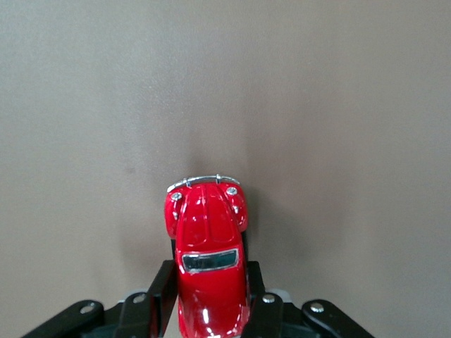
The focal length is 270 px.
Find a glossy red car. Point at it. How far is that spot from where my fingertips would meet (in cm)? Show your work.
Where the fingertips would meet: at (210, 275), depth: about 16.4 cm
Glossy red car: at (206, 210), depth: about 14.3 cm
Forward = object depth - fingertip depth = 14.3 - 16.4 = -2.1 cm
Right of the fingertips: about -0.1 cm
Down from the fingertips: about -4.2 cm
Total distance = sqrt(forward^2 + right^2 + down^2) = sqrt((-2.1)^2 + (-0.1)^2 + (-4.2)^2) = 4.7 cm
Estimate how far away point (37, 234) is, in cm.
16.4
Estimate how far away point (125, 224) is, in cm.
16.7
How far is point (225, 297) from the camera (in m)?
0.14
